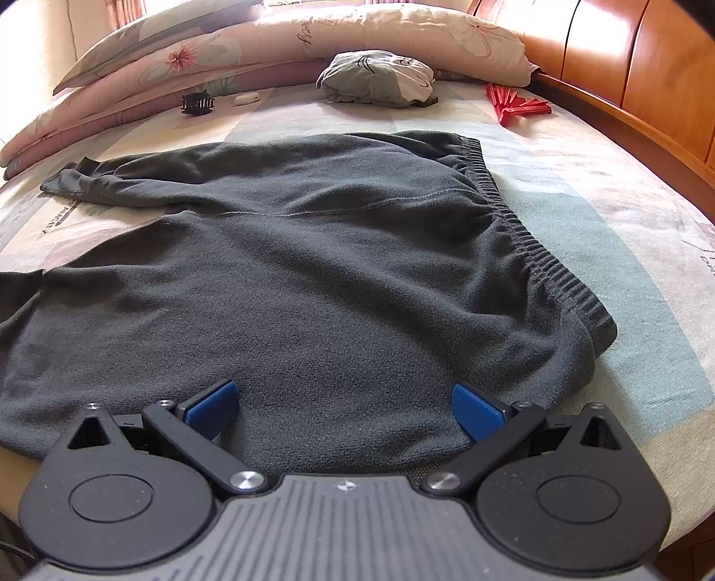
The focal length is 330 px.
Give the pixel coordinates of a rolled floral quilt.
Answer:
[312, 40]

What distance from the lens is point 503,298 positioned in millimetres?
171

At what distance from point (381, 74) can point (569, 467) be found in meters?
0.560

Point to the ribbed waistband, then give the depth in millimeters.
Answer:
(536, 264), 171 millimeters

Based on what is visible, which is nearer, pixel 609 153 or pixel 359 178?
pixel 359 178

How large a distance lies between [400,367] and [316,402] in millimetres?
43

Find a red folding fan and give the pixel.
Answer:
(518, 104)

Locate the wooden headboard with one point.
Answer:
[647, 90]

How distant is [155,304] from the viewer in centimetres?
18.9

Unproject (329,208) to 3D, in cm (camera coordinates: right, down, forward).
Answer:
(-1.2, -7.4, 24.3)

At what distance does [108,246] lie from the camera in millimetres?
219

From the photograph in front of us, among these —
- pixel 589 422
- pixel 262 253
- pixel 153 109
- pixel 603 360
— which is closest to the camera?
pixel 589 422

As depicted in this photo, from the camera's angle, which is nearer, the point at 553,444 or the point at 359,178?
the point at 553,444

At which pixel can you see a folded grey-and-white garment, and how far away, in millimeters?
(380, 77), 438 millimeters

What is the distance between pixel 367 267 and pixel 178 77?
0.867 meters

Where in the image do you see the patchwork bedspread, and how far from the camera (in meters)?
(626, 250), 0.202 meters

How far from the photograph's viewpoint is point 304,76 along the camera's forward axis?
678mm

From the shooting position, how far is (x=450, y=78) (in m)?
0.670

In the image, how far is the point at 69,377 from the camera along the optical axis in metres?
0.152

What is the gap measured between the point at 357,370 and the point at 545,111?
0.688 metres

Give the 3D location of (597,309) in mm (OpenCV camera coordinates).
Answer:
(128, 1, 134)

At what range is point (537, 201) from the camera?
254 mm

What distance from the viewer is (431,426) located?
134mm
